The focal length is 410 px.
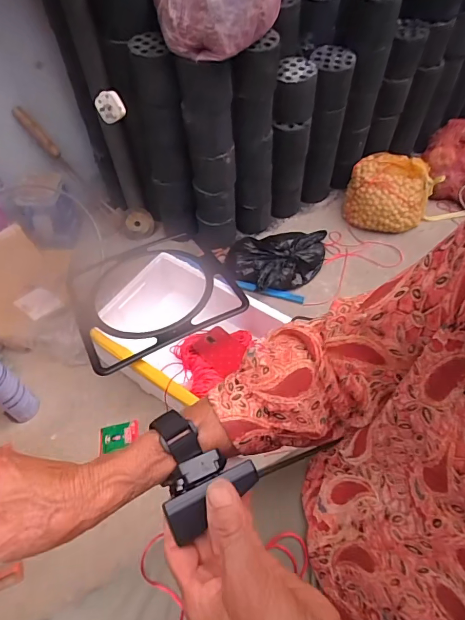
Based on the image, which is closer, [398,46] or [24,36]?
[24,36]

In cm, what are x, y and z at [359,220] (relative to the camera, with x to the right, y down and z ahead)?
(35.0, -24.6, 113.0)

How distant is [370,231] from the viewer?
44.55 inches

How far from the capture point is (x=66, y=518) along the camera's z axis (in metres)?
0.265

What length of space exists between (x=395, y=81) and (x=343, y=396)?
987 millimetres

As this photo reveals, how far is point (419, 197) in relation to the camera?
42.59 inches

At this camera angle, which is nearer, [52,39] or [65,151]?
[52,39]

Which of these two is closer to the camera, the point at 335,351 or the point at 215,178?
the point at 335,351

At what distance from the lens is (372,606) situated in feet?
1.071

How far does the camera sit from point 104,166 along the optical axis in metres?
1.110

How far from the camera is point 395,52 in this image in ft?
3.158

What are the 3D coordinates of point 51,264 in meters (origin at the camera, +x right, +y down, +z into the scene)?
(-0.462, -0.117, 1.043)

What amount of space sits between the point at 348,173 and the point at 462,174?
310 millimetres

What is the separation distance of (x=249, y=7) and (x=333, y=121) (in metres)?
0.411

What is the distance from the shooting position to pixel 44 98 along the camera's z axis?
0.974 metres

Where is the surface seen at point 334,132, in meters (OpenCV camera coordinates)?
(0.263, -0.460, 1.056)

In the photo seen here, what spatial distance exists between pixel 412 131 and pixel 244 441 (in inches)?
46.79

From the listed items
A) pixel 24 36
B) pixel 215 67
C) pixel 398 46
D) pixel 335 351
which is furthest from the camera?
pixel 398 46

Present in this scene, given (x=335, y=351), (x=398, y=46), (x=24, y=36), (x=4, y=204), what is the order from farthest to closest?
(x=4, y=204) → (x=398, y=46) → (x=24, y=36) → (x=335, y=351)

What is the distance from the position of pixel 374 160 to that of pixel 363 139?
0.068m

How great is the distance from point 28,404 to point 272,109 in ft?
2.691

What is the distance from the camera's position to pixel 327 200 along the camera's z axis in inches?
47.98

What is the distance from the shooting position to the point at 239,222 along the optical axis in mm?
1128
